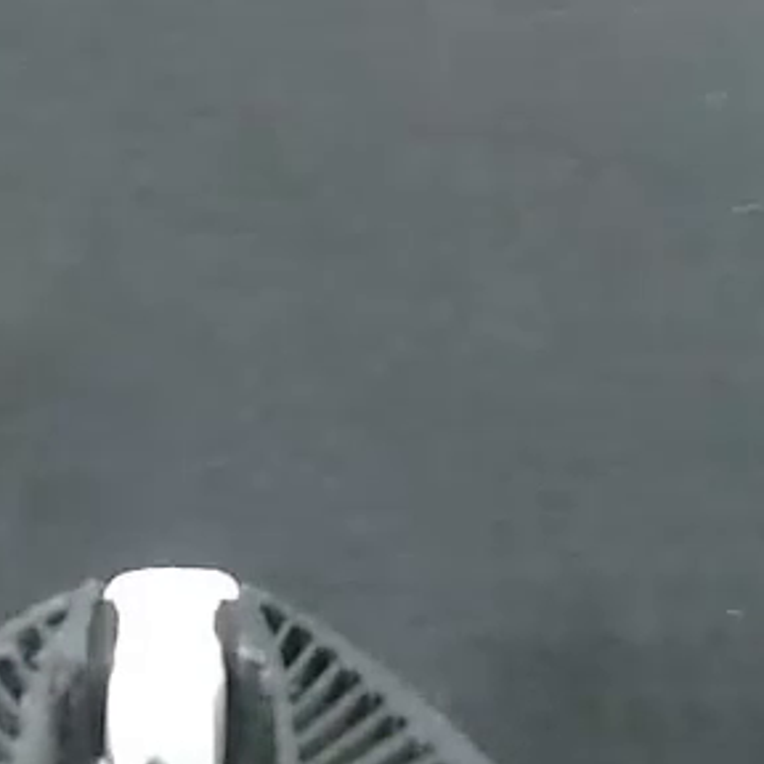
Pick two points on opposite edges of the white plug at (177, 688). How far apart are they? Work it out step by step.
Actual size ≈ 1.2 cm
Opposite edges: (108, 687), (227, 689)
Apparent size = sqrt((227 - 108)^2 + (689 - 687)^2) = 119 px
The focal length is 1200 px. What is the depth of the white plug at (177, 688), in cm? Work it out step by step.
Distance from the camera = focal length * actual size / apparent size = 1200 * 1.2 / 119 = 12.1 cm
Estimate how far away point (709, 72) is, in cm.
28.2
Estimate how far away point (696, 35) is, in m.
0.289
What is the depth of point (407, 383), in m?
0.244
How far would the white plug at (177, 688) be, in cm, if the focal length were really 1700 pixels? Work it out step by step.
Distance from the camera = focal length * actual size / apparent size = 1700 * 1.2 / 119 = 17.1 cm
